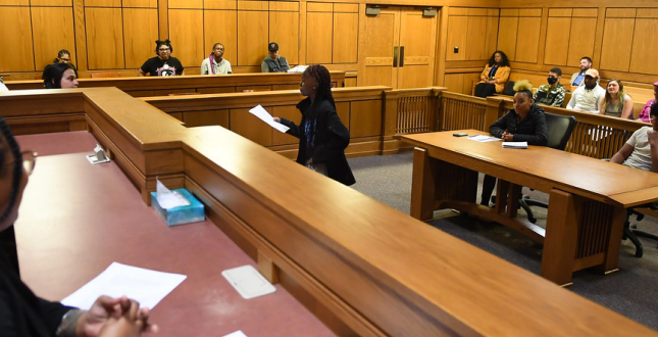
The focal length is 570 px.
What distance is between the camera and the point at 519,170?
4132 millimetres

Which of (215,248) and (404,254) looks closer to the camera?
(404,254)

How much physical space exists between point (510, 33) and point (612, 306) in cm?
998

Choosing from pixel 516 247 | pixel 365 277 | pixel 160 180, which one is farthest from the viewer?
pixel 516 247

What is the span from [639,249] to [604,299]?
964 mm

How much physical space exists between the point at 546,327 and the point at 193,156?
76.0 inches

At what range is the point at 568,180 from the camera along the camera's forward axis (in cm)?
386

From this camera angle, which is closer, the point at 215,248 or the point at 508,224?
the point at 215,248

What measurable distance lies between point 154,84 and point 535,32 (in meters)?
8.21

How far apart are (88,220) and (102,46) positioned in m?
7.33

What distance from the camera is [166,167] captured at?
9.35 feet

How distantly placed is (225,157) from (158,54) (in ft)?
22.9

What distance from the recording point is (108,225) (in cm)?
260

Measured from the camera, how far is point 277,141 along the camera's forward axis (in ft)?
23.2

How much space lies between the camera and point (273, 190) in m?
2.03

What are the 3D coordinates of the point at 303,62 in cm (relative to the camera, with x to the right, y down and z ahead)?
(-49, -201, 1095)

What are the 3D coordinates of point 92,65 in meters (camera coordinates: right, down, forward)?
(-3.79, -1.64, 9.17)

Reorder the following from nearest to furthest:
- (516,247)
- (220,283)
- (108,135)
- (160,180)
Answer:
(220,283) < (160,180) < (108,135) < (516,247)

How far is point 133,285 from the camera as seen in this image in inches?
78.5

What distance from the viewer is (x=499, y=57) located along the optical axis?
41.2 feet

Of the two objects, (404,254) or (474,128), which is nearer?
(404,254)

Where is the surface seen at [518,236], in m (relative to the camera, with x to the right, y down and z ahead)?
(1.65, 0.59, 5.02)

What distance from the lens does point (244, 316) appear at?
1.80m
